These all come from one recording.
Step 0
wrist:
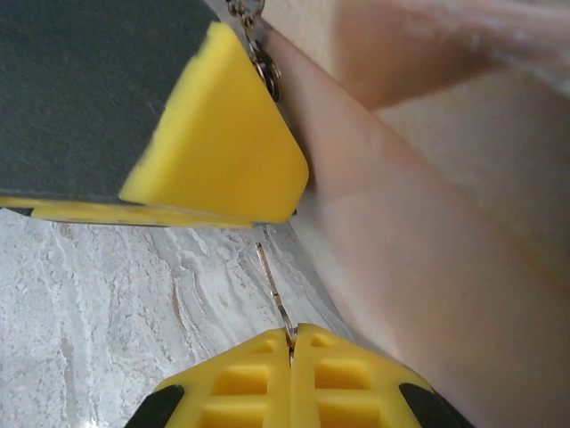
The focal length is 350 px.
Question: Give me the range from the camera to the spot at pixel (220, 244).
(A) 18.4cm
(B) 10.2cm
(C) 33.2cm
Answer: A

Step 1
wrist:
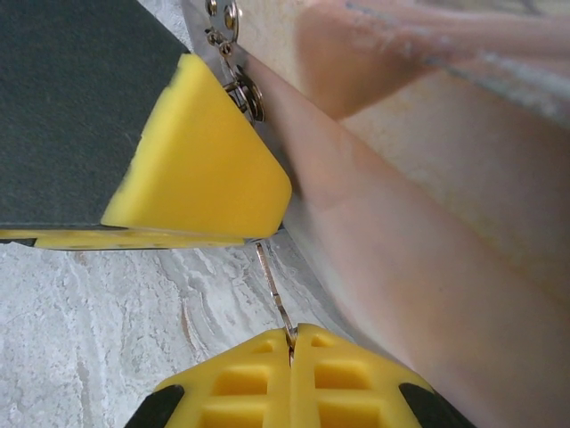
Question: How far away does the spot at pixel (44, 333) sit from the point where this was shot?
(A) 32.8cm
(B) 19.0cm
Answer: B

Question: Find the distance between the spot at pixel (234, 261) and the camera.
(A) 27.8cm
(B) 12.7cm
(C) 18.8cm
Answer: C

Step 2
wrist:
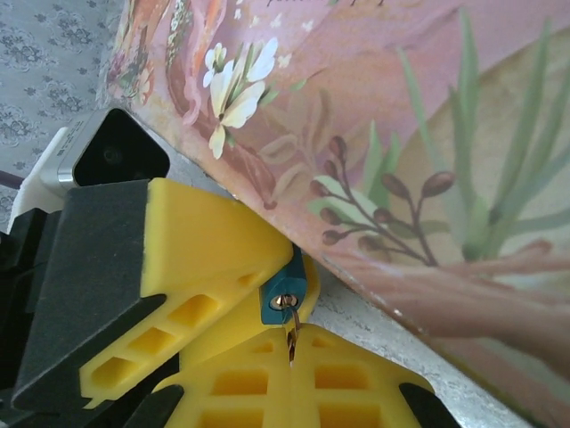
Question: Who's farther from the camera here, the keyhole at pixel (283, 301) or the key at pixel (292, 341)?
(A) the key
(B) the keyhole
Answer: B

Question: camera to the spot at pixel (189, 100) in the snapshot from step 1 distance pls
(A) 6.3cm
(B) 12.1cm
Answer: A

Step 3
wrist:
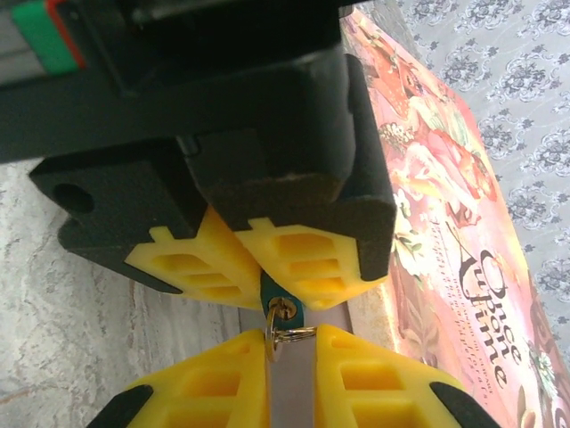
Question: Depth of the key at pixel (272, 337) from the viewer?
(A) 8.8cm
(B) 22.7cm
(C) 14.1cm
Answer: A

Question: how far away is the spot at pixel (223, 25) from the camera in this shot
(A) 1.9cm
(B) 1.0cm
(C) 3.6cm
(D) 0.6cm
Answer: C

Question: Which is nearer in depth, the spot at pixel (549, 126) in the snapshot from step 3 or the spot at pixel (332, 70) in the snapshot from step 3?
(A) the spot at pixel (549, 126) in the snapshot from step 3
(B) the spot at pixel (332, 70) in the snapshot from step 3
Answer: B

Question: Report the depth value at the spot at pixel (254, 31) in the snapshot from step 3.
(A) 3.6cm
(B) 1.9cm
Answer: A

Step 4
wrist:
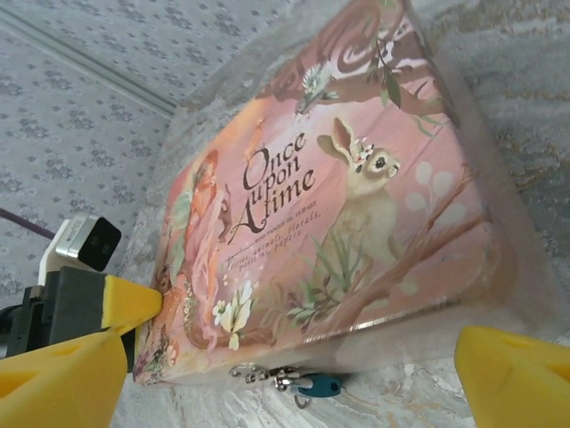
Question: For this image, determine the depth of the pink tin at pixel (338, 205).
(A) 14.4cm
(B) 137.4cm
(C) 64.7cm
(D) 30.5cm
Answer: A

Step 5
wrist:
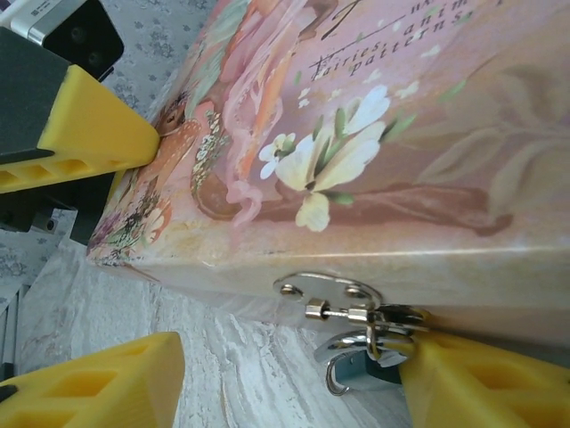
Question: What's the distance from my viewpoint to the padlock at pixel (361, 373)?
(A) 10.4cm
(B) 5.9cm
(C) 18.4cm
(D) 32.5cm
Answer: A

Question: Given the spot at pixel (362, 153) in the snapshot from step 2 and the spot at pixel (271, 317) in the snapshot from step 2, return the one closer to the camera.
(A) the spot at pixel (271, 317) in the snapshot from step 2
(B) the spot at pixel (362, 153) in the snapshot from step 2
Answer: B

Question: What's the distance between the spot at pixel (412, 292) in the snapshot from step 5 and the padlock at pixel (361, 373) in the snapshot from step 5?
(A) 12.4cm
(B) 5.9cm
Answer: B

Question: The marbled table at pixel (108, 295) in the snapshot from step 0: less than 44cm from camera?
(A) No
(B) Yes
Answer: B

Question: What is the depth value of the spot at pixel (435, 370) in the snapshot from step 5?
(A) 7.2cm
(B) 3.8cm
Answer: A

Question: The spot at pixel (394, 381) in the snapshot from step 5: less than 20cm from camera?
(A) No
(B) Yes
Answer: B

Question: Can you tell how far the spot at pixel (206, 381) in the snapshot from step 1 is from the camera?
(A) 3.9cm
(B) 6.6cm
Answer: B

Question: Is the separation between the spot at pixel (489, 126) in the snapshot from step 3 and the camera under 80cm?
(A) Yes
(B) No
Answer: A

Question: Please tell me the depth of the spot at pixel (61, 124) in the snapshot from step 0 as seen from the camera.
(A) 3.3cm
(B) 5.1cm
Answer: B

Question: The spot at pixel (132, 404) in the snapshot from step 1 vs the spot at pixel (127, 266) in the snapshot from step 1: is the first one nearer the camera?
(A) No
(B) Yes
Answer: B

